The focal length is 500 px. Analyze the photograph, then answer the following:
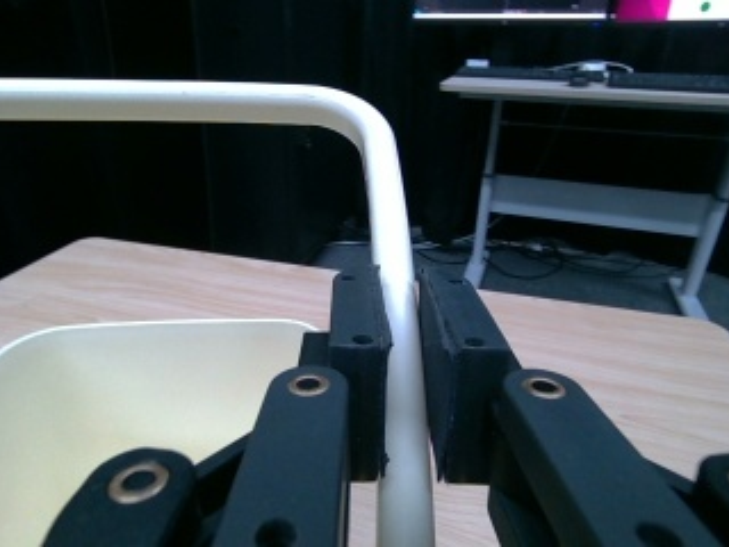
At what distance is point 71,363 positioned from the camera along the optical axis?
0.249m

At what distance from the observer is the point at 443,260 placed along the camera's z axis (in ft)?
6.555

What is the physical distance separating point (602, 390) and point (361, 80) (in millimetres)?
1857

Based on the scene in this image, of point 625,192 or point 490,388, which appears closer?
point 490,388

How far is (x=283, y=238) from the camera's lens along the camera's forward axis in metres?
1.707

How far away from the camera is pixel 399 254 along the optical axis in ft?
0.369

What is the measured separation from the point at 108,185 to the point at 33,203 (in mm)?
206

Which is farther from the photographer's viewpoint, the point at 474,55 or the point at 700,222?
the point at 474,55

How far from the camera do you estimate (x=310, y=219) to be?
1.837 m

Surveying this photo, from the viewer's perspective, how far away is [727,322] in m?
1.667

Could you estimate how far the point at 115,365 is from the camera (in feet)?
0.840

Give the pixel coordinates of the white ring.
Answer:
(390, 245)

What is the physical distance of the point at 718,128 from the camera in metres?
1.589

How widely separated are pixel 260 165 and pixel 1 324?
1.144 metres

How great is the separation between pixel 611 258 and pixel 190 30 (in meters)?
1.744

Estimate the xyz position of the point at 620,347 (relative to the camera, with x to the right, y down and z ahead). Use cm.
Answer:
(24.1, 7.0, 46.9)

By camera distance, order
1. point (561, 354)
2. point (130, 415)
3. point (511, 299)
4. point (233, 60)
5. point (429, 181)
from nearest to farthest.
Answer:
1. point (130, 415)
2. point (561, 354)
3. point (511, 299)
4. point (233, 60)
5. point (429, 181)

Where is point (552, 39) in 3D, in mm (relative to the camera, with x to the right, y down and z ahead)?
(673, -837, 1778)
